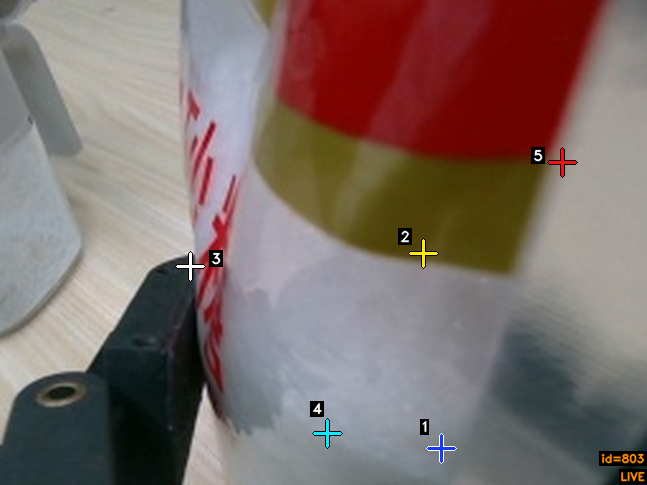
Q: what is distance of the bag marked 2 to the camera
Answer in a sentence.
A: The depth is 56 mm.
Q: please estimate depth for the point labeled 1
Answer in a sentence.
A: The camera is 63 mm from the point labeled 1.
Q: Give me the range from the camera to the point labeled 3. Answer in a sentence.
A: Its depth is about 99 mm.
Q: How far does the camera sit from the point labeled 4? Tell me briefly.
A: Around 66 mm.
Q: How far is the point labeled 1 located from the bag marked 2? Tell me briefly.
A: Looks like 24 mm.
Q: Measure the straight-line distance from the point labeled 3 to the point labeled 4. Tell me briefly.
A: About 45 mm.
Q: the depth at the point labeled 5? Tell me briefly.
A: Depth: 50 mm.
